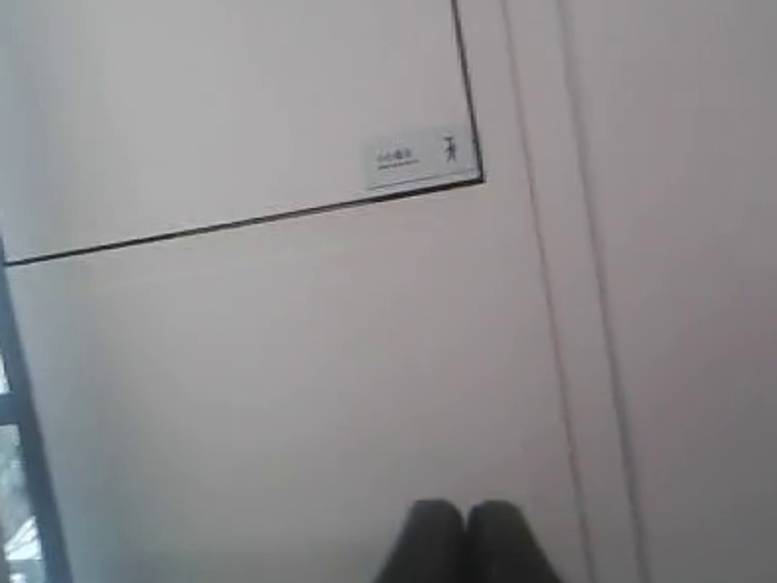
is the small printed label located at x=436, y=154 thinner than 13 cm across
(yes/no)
yes
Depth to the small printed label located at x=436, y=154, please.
109.0 cm
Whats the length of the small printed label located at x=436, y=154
13.2 cm
